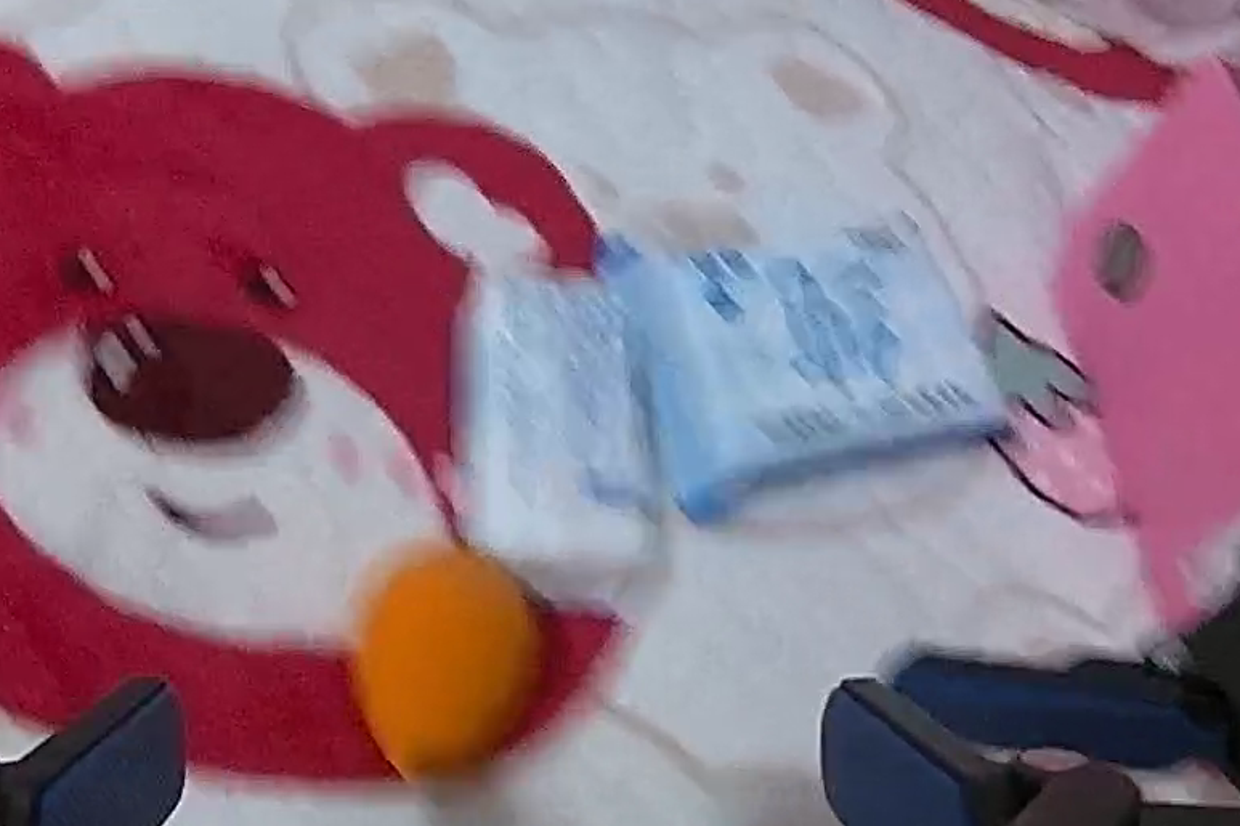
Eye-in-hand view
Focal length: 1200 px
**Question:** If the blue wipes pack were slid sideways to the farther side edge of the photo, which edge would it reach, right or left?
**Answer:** left

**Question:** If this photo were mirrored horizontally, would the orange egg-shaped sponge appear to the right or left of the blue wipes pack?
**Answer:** right

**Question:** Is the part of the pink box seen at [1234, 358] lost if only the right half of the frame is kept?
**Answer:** no

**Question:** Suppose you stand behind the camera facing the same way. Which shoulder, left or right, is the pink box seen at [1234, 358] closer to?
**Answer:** right

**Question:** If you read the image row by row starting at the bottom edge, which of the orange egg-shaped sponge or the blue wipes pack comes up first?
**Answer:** the orange egg-shaped sponge

